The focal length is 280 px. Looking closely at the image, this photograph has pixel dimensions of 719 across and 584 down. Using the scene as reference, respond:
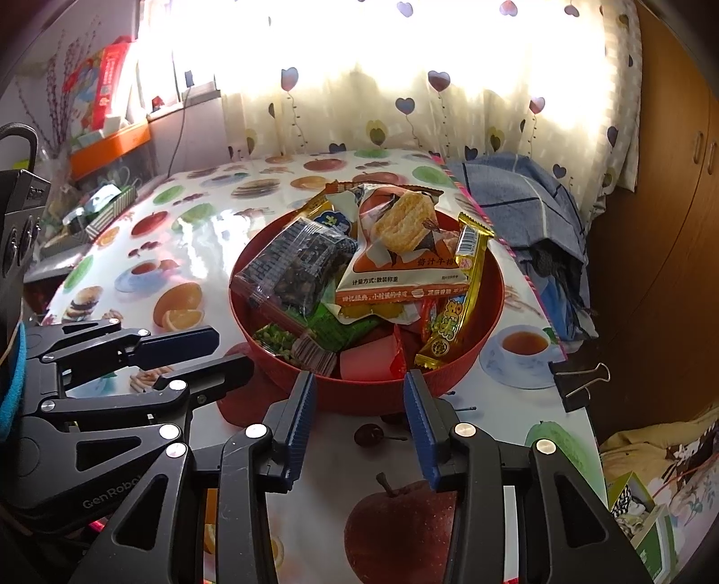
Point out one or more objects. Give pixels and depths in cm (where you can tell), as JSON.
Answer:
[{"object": "yellow candy bar", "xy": [459, 306], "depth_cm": 18.9}, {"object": "red round basket", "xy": [492, 297], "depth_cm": 19.1}, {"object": "white-orange cracker bag", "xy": [396, 252], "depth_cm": 15.9}, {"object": "black binder clip", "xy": [580, 382], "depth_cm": 17.7}, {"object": "blue blanket", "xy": [526, 202], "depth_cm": 49.4}, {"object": "dark clear packet", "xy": [297, 270]}]

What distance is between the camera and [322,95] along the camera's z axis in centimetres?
49.9

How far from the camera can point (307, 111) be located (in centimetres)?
53.7

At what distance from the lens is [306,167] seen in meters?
0.521

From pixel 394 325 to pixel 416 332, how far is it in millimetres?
22

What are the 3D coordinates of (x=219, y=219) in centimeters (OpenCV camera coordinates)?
(-21.4, -13.3, 37.4)

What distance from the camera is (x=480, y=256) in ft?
0.649

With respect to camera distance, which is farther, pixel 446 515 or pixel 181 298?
pixel 181 298

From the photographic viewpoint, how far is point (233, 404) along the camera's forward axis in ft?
0.591

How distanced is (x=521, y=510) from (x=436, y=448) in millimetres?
35

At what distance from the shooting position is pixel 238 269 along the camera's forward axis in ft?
0.677

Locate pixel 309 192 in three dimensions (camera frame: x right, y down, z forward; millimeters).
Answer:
(-81, -187, 424)

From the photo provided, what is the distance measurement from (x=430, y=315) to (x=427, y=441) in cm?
11.9

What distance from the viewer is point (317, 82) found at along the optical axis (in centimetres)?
47.5

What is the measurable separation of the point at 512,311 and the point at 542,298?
15.32 inches

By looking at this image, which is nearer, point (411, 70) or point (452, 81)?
point (411, 70)

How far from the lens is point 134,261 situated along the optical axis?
12.32 inches

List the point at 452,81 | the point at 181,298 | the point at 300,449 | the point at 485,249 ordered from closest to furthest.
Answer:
the point at 300,449, the point at 485,249, the point at 181,298, the point at 452,81
